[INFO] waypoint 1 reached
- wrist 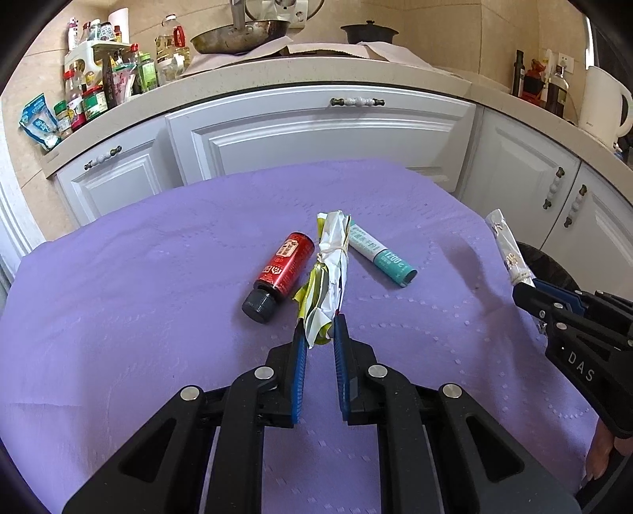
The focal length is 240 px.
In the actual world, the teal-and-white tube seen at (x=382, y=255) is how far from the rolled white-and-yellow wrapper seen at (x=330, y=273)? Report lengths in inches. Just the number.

2.8

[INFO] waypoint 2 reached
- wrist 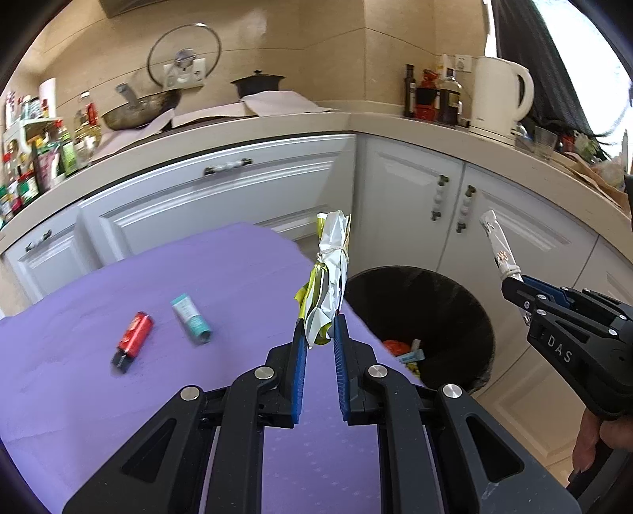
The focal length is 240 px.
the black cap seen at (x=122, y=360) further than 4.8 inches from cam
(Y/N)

Y.

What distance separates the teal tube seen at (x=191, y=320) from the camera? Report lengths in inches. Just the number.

8.7

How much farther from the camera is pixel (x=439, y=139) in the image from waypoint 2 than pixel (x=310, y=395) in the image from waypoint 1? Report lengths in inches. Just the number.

12.4

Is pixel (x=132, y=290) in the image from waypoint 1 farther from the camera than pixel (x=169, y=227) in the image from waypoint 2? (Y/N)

N.

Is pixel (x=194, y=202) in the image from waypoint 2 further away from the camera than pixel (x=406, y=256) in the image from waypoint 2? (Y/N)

N.

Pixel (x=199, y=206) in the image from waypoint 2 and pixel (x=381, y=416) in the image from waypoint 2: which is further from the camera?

pixel (x=199, y=206) in the image from waypoint 2

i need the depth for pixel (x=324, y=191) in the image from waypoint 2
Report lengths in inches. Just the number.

27.7

